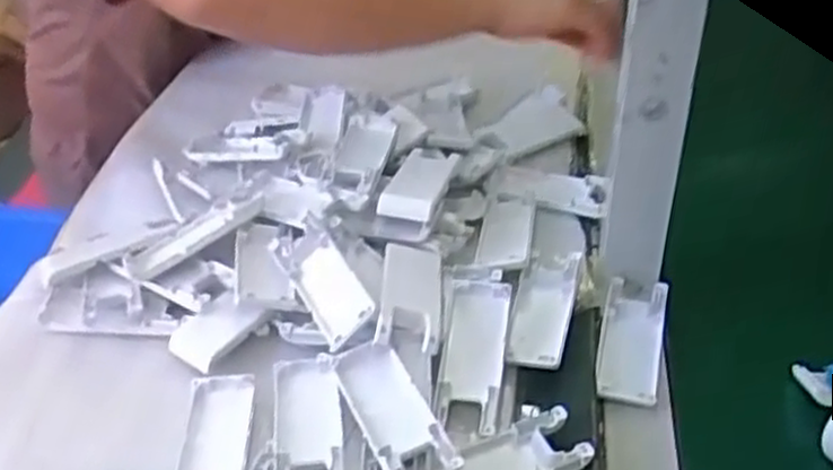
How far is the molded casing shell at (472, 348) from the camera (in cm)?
56.0
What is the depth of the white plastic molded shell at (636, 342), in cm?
58.3
